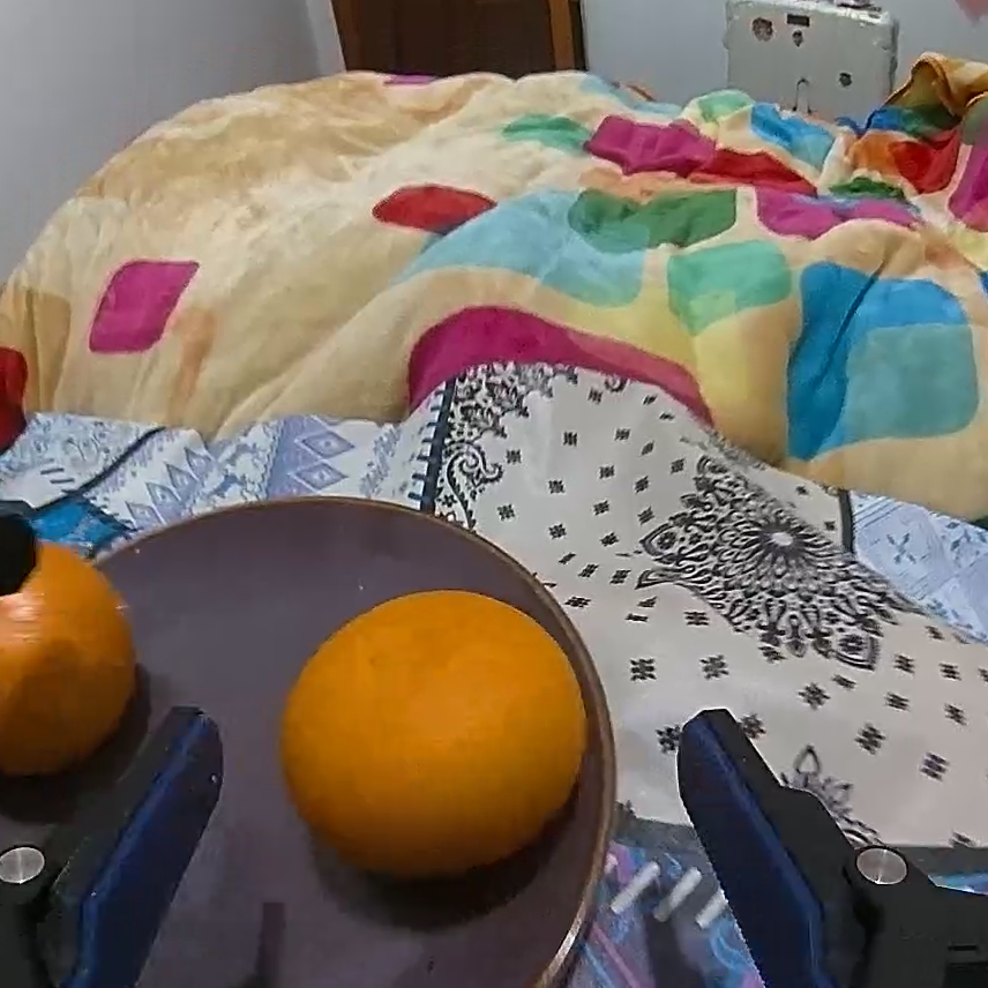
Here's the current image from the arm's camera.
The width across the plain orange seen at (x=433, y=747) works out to 6.1 cm.
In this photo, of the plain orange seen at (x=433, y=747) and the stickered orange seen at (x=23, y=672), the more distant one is the stickered orange.
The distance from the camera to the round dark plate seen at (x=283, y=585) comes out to 21.9 cm.
